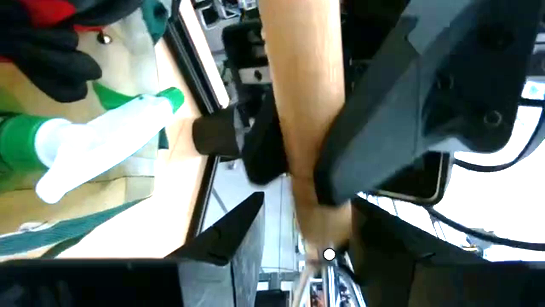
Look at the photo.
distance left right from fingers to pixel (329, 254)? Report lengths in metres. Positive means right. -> +0.006
